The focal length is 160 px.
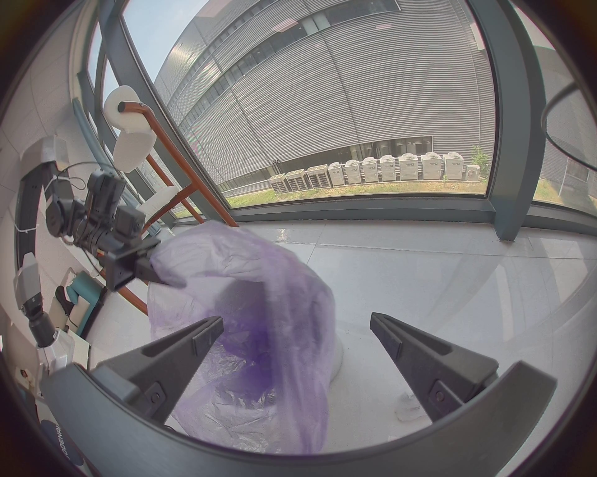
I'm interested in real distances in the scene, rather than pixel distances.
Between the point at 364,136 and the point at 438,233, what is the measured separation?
39.7 cm

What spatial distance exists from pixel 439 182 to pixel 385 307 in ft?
1.539

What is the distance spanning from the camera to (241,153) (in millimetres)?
724

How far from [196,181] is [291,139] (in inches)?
15.32

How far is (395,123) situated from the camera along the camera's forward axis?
0.382 meters

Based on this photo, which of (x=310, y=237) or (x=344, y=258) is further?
(x=310, y=237)

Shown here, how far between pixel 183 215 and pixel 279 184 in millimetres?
1577

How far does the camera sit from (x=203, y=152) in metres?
0.811

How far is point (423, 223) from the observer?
0.464 m

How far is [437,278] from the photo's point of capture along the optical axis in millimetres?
332

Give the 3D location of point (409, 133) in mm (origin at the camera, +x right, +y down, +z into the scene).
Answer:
(349, -328, 381)

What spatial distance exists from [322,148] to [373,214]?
12.31 inches

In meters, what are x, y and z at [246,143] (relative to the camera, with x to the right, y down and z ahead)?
(-0.237, -0.447, 0.666)

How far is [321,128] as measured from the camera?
1.643ft

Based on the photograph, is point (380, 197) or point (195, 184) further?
point (380, 197)

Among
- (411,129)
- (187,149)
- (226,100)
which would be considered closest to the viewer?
(411,129)

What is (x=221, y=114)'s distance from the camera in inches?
22.94

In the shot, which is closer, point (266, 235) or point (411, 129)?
point (411, 129)

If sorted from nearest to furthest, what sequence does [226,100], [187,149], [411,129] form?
[411,129] → [226,100] → [187,149]

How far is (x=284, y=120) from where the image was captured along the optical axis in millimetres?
522

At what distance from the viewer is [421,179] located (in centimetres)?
46.3

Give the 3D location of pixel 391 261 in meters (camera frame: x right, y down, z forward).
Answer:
(0.273, 0.064, 0.430)

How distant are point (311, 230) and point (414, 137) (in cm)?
51.0
